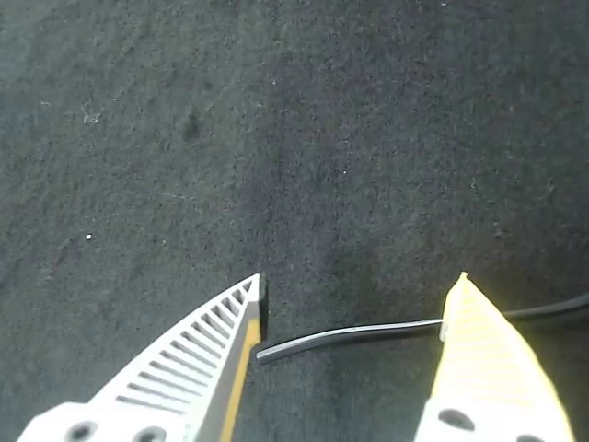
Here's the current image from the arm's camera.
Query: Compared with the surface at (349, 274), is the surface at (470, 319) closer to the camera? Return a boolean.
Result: True
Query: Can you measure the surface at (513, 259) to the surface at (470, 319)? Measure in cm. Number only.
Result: 4.8
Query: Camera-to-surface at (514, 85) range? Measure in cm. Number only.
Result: 15.0
